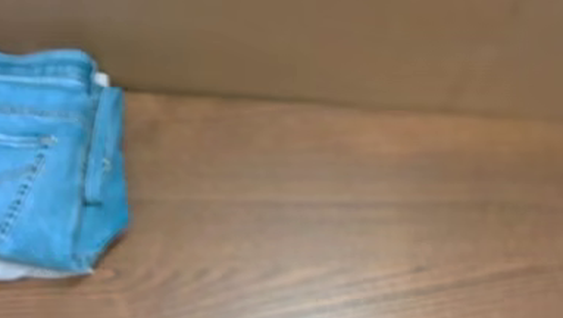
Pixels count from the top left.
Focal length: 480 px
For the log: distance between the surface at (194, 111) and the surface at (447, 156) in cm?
36.6 cm
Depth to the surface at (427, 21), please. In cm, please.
57.6 cm
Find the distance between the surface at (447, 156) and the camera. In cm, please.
68.4 cm
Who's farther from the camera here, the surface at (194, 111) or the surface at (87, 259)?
The surface at (194, 111)
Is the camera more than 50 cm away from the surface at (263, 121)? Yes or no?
Yes
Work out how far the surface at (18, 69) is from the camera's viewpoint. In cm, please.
55.5 cm
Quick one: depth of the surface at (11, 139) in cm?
52.0 cm
